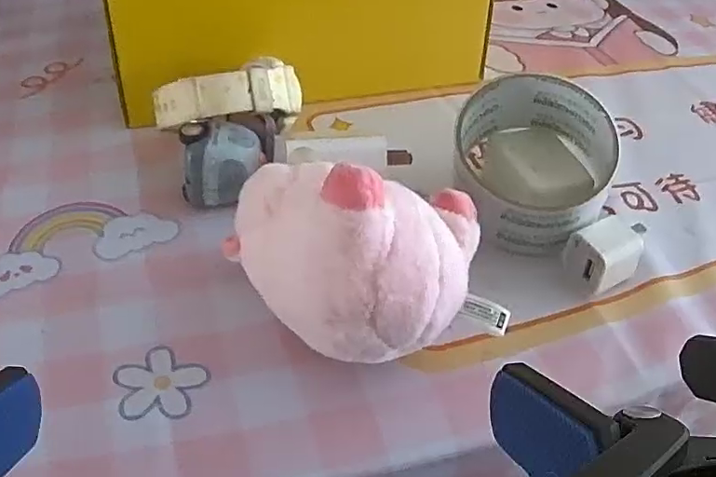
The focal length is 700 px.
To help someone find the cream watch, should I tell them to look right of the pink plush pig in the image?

no

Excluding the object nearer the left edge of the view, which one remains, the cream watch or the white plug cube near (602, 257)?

the white plug cube

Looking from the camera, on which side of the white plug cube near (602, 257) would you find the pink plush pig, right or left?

left

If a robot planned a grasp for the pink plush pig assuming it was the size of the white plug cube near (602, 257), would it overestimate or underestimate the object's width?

underestimate

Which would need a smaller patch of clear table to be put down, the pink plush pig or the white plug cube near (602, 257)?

the white plug cube

